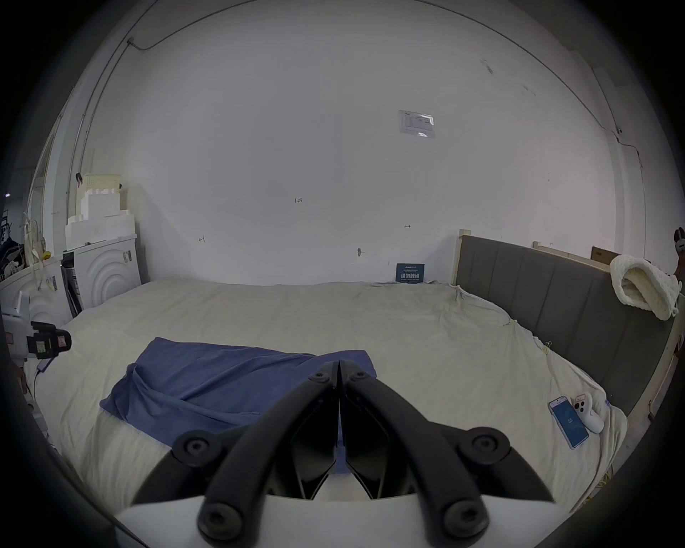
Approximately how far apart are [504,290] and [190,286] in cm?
159.3

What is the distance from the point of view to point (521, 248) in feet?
1.908

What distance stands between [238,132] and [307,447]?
139.8cm

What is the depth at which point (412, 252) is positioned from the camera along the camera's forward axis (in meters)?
1.143

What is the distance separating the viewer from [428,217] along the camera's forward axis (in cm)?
109.1

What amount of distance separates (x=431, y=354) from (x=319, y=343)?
0.322m

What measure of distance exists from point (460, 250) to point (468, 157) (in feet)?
2.045

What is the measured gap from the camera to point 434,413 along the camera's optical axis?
318mm

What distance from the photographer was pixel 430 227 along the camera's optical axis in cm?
110.6

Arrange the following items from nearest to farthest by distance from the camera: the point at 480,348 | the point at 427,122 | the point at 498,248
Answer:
the point at 480,348 → the point at 498,248 → the point at 427,122

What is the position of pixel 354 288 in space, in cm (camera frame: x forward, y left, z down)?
(102.6, -5.8, 7.3)

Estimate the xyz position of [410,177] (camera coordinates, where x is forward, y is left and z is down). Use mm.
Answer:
(1030, -386, -551)

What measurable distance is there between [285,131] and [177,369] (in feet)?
3.943

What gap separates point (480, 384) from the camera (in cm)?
36.1

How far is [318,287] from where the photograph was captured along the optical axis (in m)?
1.044

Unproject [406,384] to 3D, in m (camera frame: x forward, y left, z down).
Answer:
(0.407, -0.145, 0.251)

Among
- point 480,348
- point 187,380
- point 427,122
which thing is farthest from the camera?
point 427,122

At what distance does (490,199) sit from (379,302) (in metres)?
1.052

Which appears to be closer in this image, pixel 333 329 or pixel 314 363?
pixel 314 363

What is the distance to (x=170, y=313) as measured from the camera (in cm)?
63.6

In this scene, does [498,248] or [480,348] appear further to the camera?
[498,248]

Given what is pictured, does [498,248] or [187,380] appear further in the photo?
[498,248]

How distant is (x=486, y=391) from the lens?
33.8 cm
